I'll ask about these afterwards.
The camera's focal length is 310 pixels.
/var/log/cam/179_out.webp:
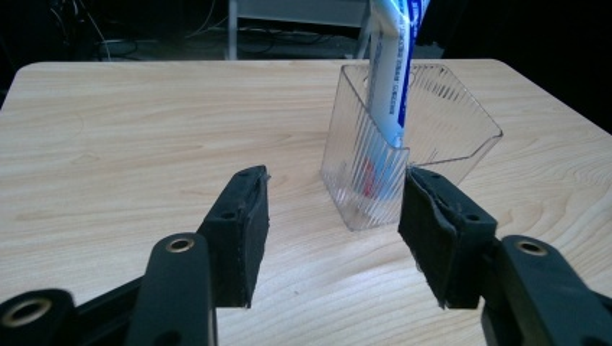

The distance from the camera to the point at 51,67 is 0.369 meters.
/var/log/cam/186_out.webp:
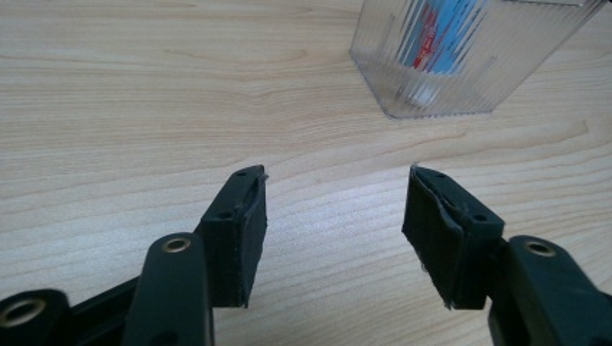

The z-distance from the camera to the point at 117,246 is 0.131 meters.
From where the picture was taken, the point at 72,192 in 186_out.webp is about 0.139 meters away.
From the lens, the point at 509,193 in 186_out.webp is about 0.197 meters away.
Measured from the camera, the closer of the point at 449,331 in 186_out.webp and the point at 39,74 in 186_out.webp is the point at 449,331 in 186_out.webp.
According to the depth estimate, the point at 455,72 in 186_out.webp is 0.186 meters from the camera.
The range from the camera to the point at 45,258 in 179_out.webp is 0.220 meters.
